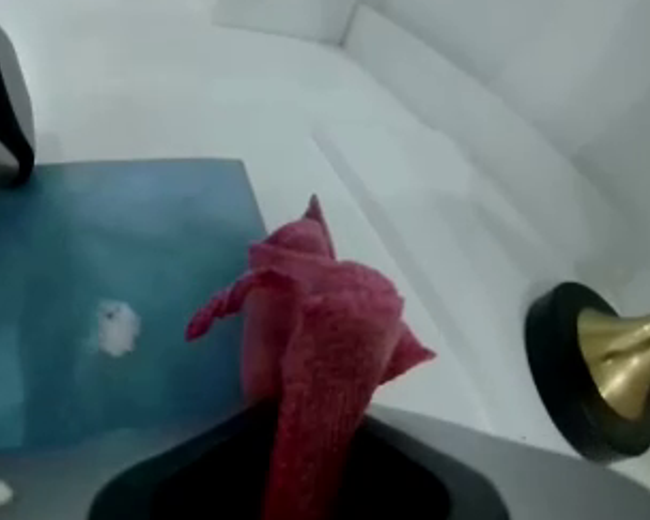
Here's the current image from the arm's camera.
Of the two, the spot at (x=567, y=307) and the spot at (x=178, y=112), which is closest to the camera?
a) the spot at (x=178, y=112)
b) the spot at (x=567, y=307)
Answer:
b
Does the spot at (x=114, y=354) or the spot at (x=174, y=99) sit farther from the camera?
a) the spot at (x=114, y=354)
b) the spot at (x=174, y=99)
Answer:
b
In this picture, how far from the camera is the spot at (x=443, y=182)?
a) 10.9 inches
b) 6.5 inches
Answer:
a
